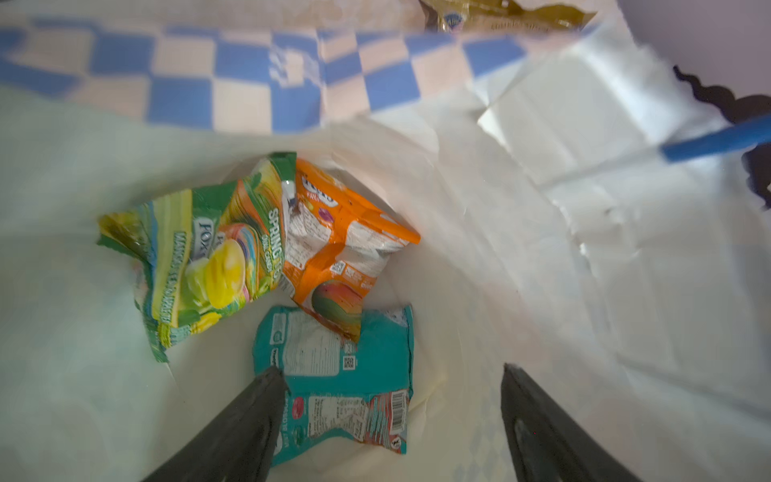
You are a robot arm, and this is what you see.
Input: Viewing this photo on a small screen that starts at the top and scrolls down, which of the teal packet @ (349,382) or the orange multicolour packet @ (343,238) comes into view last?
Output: the teal packet
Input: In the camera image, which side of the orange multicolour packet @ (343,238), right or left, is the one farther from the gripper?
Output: left
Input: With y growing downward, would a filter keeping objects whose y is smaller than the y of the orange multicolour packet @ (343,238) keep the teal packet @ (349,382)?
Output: no
